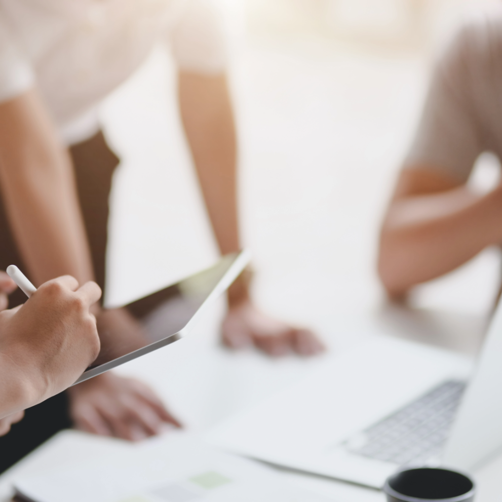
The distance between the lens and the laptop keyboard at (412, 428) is 1070 millimetres.
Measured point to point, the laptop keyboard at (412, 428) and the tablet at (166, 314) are 370 millimetres apart.
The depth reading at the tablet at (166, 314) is 878 millimetres.
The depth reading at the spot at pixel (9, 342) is 775 millimetres.
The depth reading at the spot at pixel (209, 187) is 1422 millimetres.
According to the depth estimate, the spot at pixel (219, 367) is 1349 millimetres from the camera.
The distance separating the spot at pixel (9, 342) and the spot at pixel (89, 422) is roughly 391 millimetres.
